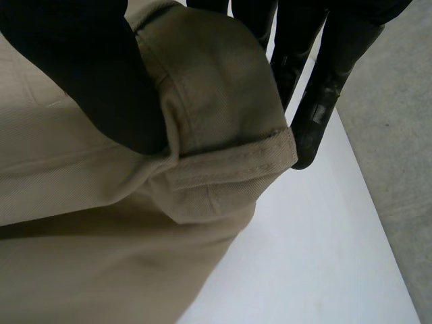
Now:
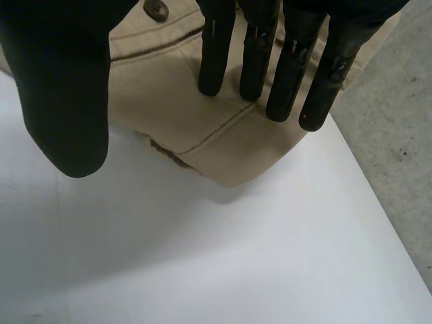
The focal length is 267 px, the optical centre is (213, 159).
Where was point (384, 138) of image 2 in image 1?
out of view
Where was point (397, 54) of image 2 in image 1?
out of view
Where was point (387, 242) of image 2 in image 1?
out of view
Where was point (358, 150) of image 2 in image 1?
[416, 291]
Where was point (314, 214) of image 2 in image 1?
out of view
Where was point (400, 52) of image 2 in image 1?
out of view
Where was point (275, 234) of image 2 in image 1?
out of view
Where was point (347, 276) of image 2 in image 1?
out of view
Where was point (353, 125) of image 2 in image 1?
[412, 263]
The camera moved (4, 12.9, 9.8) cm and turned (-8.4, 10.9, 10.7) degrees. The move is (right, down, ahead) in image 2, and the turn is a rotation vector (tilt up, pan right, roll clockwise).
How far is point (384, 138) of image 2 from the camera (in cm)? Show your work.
In image 1: out of view, so can't triangulate
Depth by eye ≈ 50.3 cm
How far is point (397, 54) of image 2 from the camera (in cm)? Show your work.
In image 1: out of view, so can't triangulate
Depth by eye ≈ 49.9 cm
